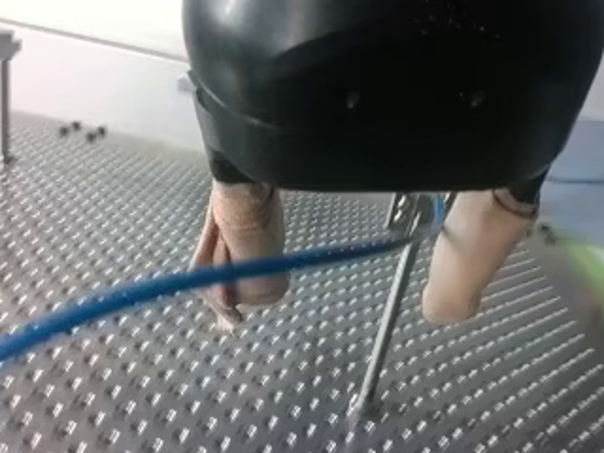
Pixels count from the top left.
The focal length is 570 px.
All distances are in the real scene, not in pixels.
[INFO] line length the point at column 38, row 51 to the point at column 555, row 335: 101.8 centimetres.
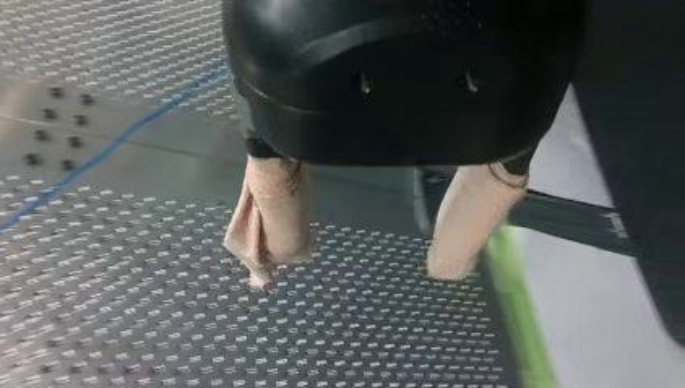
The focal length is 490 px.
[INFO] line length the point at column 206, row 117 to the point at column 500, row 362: 45.0 centimetres.
